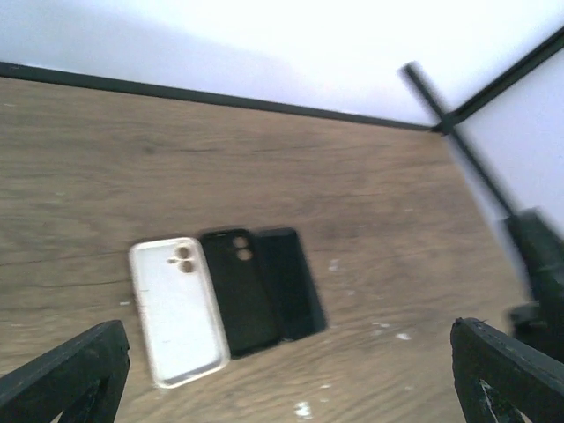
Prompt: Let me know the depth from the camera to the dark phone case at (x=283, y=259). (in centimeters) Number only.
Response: 46.5

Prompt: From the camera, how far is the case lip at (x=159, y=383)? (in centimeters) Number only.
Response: 33.5

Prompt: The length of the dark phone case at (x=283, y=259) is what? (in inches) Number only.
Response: 5.8

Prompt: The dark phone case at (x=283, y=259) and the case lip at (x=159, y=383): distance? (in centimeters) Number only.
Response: 20.6

